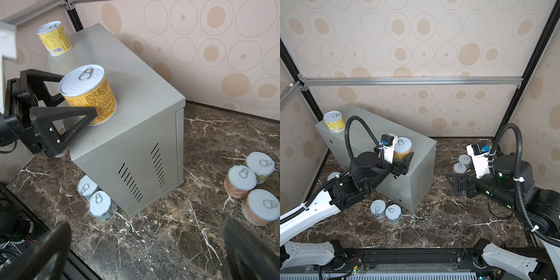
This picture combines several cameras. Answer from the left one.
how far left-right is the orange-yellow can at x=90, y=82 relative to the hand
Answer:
Left 8.1 cm
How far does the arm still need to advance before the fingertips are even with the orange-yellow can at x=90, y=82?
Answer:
~18.4 cm
